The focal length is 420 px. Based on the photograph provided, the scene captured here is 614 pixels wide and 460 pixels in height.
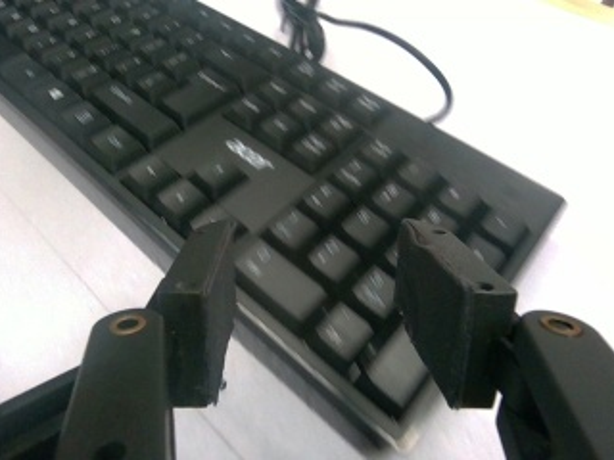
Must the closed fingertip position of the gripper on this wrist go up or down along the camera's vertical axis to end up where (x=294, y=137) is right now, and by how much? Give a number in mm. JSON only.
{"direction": "up", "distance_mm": 48}

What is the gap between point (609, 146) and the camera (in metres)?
0.237

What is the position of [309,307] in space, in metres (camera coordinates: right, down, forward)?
(0.001, 0.025, 0.137)

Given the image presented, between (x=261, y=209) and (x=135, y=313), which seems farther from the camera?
(x=261, y=209)

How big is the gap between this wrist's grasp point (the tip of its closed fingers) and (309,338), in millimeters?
35

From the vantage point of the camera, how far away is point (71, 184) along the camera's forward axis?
0.180 meters

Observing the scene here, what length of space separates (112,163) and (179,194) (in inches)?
1.34

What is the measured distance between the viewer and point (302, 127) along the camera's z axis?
0.615 feet

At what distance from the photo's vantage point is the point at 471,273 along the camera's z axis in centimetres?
7.8

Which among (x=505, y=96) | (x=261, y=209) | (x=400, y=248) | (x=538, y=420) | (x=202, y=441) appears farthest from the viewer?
(x=505, y=96)

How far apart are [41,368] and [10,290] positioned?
0.117 ft

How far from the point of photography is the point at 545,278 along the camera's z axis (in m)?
0.177

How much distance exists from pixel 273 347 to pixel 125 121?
0.121m

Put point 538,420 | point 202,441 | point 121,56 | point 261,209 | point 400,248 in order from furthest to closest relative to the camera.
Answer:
1. point 121,56
2. point 261,209
3. point 202,441
4. point 400,248
5. point 538,420

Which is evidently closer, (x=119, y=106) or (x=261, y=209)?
(x=261, y=209)

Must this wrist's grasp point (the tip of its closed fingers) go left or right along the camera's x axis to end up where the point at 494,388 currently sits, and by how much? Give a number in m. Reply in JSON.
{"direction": "right", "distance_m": 0.032}

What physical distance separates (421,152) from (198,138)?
0.323 feet

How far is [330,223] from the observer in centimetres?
15.9

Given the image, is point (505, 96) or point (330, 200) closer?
point (330, 200)

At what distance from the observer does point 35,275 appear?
152mm

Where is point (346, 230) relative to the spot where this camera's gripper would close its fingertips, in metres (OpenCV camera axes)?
(0.013, -0.006, 0.043)

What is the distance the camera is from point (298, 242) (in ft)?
0.496

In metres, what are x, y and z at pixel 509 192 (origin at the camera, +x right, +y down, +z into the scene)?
(0.083, -0.015, 0.178)

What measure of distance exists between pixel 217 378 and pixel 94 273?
0.329 ft

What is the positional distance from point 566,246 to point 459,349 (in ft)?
0.471

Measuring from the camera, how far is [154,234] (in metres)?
0.154

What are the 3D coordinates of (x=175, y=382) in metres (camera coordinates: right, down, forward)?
(-0.024, 0.027, 0.073)
